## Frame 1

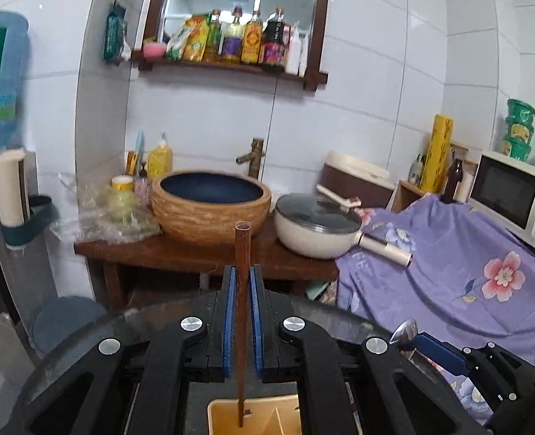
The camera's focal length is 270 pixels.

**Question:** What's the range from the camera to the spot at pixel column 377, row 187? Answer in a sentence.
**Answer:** Its depth is about 94.6 cm.

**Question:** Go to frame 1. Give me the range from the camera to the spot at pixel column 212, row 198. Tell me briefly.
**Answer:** 95.6 cm from the camera.

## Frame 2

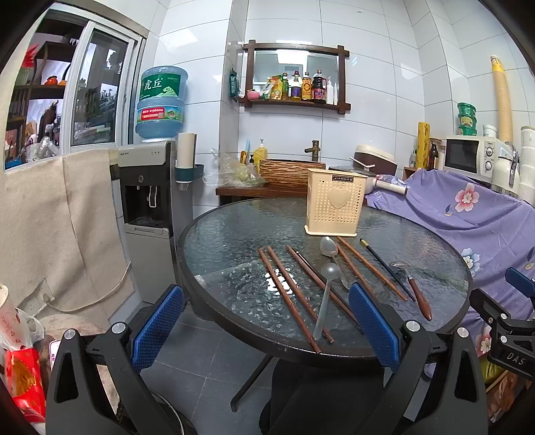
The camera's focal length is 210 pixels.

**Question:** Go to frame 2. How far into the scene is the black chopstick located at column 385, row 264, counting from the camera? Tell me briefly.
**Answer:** Approximately 35.4 cm.

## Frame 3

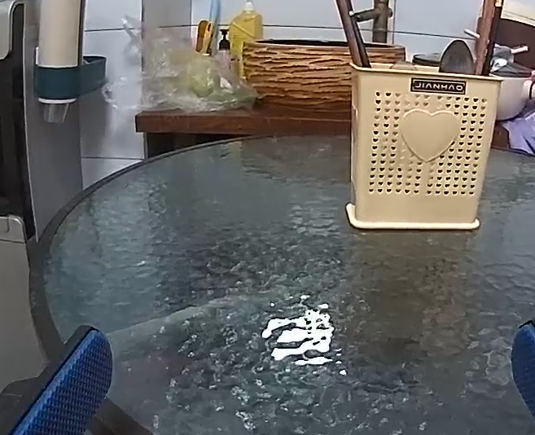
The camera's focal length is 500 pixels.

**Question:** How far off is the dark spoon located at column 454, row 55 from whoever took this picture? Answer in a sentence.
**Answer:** Its depth is about 46.9 cm.

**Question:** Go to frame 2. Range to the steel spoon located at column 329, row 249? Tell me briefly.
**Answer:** Maybe 39.7 cm.

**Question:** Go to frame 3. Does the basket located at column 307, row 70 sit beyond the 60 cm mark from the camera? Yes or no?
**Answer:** Yes

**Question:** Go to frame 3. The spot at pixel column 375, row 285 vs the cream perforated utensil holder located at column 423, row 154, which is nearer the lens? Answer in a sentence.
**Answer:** The spot at pixel column 375, row 285 is closer to the camera.

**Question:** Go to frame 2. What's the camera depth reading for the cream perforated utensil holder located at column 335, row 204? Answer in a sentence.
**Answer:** It's 46.8 cm away.

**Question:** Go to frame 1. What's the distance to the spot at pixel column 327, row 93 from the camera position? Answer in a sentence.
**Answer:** The spot at pixel column 327, row 93 sits about 101.6 cm away.

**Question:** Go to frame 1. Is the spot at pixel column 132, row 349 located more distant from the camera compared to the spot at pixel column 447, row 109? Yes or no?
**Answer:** No

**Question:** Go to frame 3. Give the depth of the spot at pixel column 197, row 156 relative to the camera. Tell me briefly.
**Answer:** Around 73.1 cm.

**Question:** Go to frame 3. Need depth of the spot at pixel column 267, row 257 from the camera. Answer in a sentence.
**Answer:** The depth is 43.2 cm.

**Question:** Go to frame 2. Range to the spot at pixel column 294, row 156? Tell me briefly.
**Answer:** About 139.8 cm.

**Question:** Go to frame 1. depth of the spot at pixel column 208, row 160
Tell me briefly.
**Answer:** Looks like 105.5 cm.

